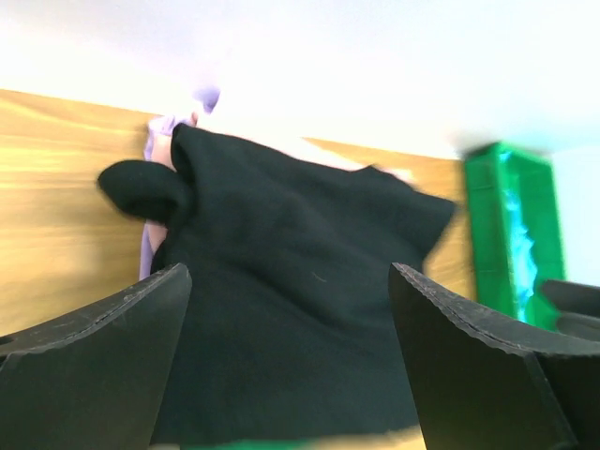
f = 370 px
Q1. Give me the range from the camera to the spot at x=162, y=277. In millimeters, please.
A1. 124

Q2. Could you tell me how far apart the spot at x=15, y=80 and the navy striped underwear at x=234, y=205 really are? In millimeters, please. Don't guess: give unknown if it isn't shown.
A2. unknown

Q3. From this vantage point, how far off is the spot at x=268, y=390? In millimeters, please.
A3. 217

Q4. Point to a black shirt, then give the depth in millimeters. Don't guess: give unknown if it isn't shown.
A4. x=291, y=291, 229 mm

